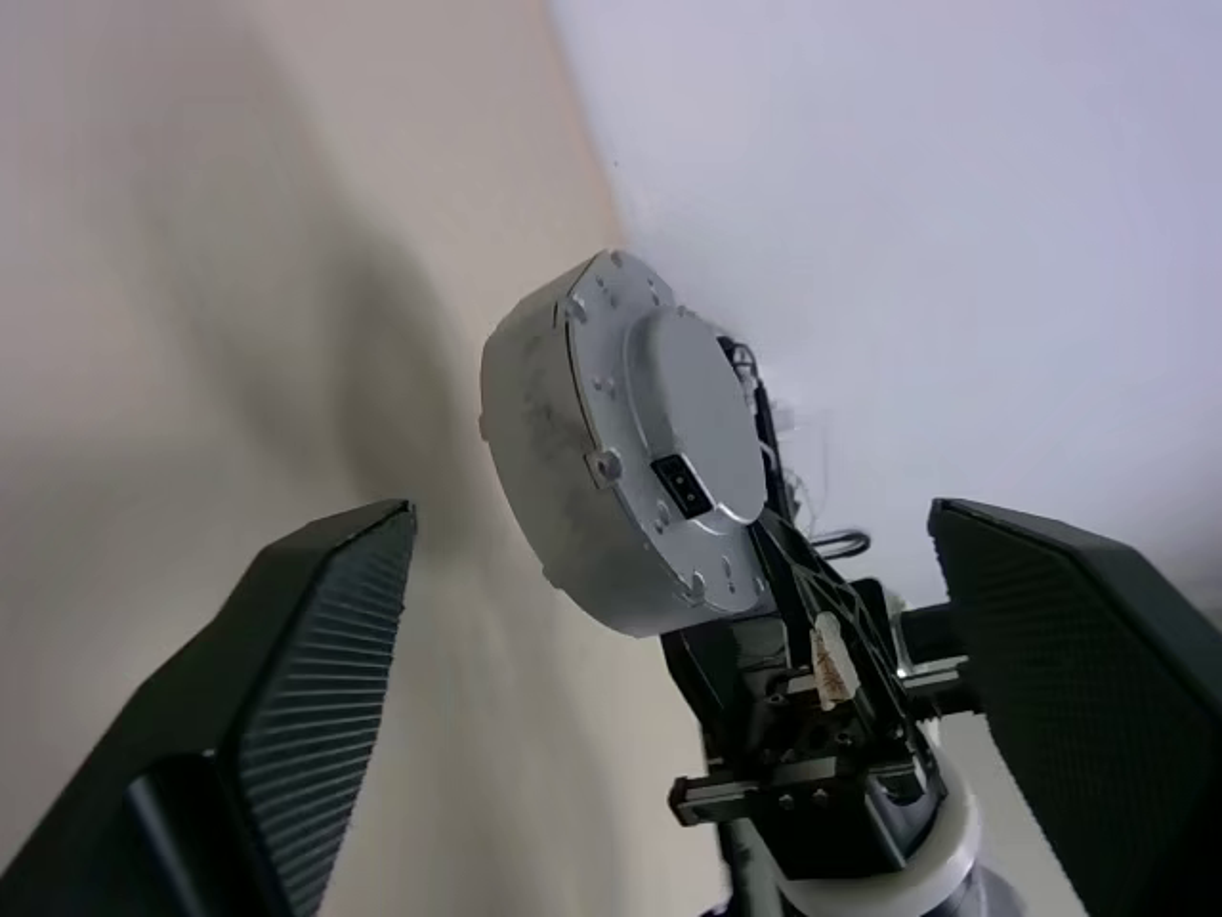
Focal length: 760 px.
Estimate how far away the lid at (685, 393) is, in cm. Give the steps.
Real size: about 4.7 cm
Opposite edges: (655, 310), (733, 520)
Size in pixels = sqrt((733 - 655)^2 + (520 - 310)^2) = 224 px
Distance = focal length * real size / size in pixels = 760 * 4.7 / 224 = 15.9 cm
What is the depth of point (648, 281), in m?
0.175
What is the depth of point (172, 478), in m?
0.136
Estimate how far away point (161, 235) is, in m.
0.142
